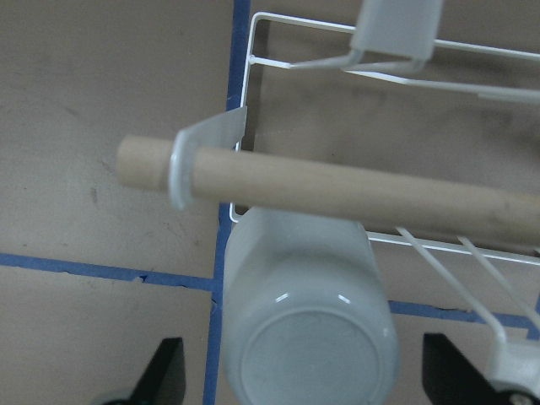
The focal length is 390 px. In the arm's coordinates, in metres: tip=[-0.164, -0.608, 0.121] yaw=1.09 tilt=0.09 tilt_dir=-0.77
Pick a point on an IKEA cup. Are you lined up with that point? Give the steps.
IKEA cup: at (309, 337)
Where the gripper would land: (300, 345)
Error right in the image ≈ 0.002 m
Error up in the image ≈ 0.025 m
Image right, in the arm's axes = (cos(yaw), sin(yaw)) = (cos(1.09), sin(1.09)) = (0.462, 0.887)
Image up, in the arm's axes = (-sin(yaw), cos(yaw)) = (-0.887, 0.462)
Move = error right · image right + error up · image up = 0.002 · (0.462, 0.887) + 0.025 · (-0.887, 0.462) = (-0.021, 0.013) m
New position = tip + move = (-0.164, -0.608) + (-0.021, 0.013) = (-0.185, -0.595) m
Distance to move = √((-0.021)² + 0.013²) = 0.025 m
Lined up (within 0.02 m)? 0.025 ≥ 0.02, so no
